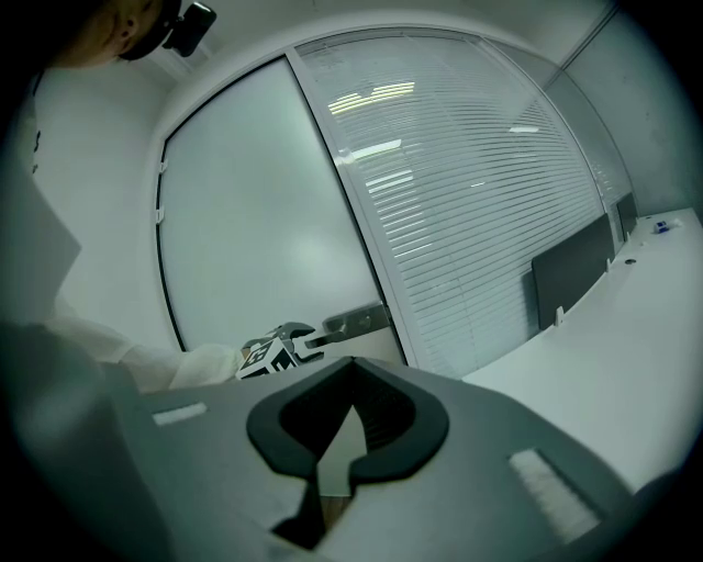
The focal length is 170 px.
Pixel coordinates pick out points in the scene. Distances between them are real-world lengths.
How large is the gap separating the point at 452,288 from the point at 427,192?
26.4 centimetres

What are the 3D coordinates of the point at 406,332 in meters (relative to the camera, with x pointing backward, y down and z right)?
(-0.398, 0.137, 0.136)

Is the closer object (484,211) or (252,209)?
(484,211)

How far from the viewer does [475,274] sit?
39.5 centimetres

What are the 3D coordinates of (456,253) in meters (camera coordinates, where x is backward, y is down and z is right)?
(-0.397, -0.066, 0.274)

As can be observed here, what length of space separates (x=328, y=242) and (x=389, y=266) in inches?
6.61

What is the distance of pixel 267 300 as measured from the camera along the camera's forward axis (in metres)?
0.452

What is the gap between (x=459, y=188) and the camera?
38.3 centimetres

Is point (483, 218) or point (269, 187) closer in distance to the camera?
point (483, 218)

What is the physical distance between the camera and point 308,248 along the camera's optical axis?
433mm

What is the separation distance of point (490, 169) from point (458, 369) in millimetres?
616

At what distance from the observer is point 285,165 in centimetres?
42.5

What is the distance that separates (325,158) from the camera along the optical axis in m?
0.415

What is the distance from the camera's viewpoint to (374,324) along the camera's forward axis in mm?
405

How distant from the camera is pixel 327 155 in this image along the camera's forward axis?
415 mm

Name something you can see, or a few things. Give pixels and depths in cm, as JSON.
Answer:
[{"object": "handle", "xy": [355, 322], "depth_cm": 40.8}]

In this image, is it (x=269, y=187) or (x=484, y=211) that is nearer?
(x=484, y=211)

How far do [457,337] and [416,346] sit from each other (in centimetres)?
13.0
